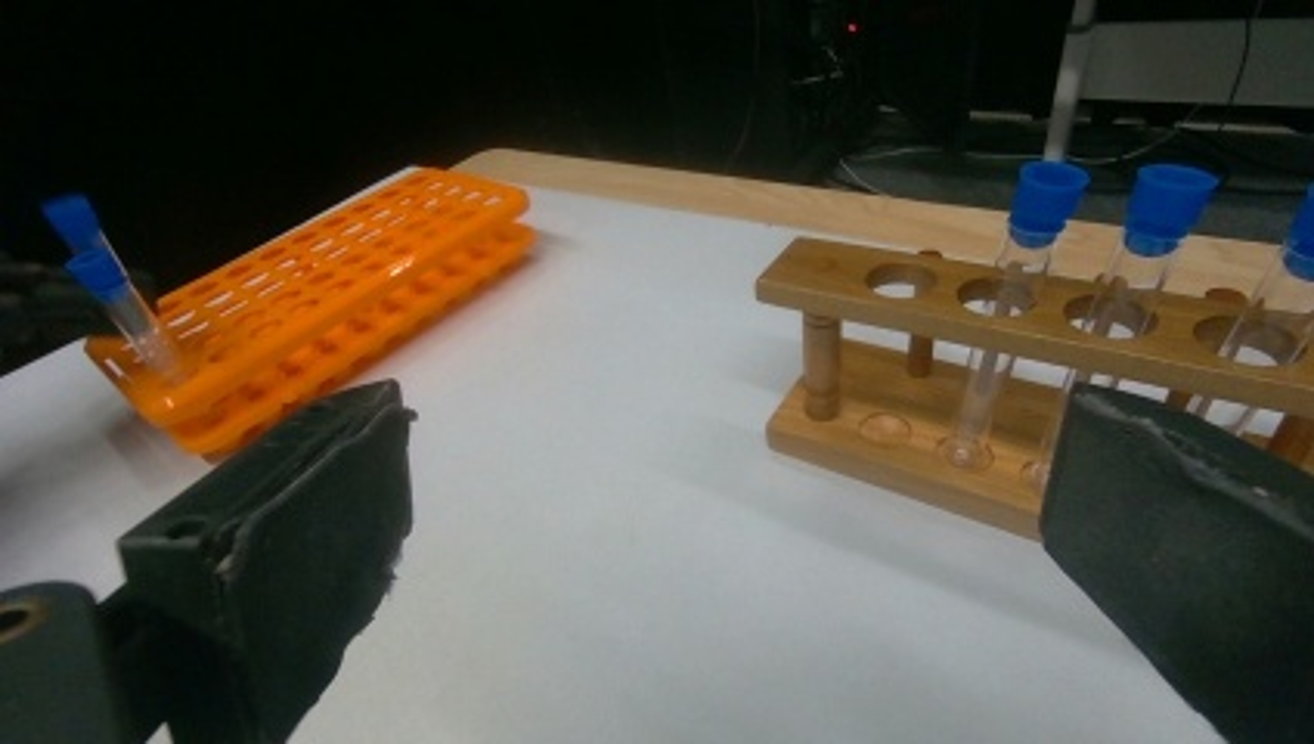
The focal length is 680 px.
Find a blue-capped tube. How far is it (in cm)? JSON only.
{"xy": [1052, 181], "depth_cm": 17.8}
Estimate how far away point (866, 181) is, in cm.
184.8
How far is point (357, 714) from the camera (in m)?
0.23
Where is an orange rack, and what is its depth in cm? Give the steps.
Location: (280, 323)
Edge pixels: (138, 409), (515, 189)
Span in pixels = sqrt((515 - 138)^2 + (409 - 189)^2) = 436 px
Real span ≈ 24.0 cm
Depth = focal length * real span / span in pixels = 680 * 24.0 / 436 = 37.4 cm
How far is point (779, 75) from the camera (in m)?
1.56
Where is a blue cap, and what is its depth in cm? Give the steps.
Location: (1176, 187)
Edge pixels: (1154, 255), (1181, 166)
Span in pixels = sqrt((1181 - 1154)^2 + (255 - 166)^2) = 93 px
Real span ≈ 2.3 cm
Depth = focal length * real span / span in pixels = 680 * 2.3 / 93 = 16.8 cm
